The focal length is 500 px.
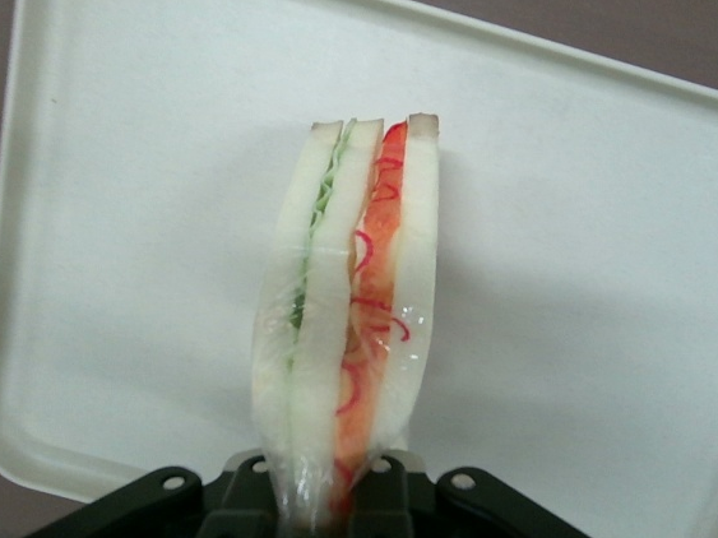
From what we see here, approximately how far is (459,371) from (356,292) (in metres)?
0.131

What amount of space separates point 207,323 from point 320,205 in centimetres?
12.7

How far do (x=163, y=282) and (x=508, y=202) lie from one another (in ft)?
0.547

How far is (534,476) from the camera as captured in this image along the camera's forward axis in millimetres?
249

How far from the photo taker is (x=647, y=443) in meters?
0.242

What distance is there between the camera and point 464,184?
0.223 m

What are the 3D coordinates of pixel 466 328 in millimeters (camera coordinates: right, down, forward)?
(51, 28, 236)

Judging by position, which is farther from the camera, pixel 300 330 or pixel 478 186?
pixel 478 186

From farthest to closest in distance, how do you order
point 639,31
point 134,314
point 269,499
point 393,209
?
point 134,314 → point 639,31 → point 393,209 → point 269,499

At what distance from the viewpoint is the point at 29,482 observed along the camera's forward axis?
0.851 ft

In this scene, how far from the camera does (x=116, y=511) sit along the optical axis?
0.331ft

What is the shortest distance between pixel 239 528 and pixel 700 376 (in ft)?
0.777

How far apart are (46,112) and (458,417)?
0.241 metres

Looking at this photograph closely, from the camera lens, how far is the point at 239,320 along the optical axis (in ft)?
0.793

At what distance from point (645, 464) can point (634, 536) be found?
0.041 metres

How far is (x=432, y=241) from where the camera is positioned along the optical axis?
0.134 meters

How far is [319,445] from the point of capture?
0.112 meters

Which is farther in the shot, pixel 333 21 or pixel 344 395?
pixel 333 21

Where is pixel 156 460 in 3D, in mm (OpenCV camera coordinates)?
(-106, 100, 260)

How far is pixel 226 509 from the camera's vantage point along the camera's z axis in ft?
0.323

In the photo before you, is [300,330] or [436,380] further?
[436,380]

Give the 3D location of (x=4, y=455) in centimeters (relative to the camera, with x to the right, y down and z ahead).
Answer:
(-18.3, 9.6, 25.9)

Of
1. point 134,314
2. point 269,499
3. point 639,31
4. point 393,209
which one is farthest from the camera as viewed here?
point 134,314
